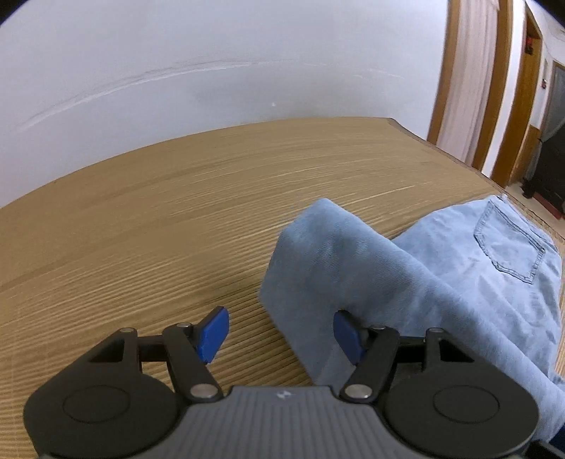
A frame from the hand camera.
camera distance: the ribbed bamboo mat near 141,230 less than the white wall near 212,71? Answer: yes
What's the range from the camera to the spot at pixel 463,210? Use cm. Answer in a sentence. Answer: The spot at pixel 463,210 lies at roughly 31.7cm from the camera.
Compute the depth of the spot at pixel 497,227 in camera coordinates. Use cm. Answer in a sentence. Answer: The spot at pixel 497,227 is at a depth of 30.8cm.
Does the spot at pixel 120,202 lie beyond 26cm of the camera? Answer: yes
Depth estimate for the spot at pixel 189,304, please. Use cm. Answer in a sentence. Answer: The spot at pixel 189,304 sits 23.0cm from the camera.
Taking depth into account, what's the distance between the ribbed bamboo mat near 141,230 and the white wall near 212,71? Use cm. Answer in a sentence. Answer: The ribbed bamboo mat near 141,230 and the white wall near 212,71 are 43.1cm apart.
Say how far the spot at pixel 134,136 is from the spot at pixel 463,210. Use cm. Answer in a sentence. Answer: The actual distance between the spot at pixel 134,136 and the spot at pixel 463,210 is close to 67.7cm.
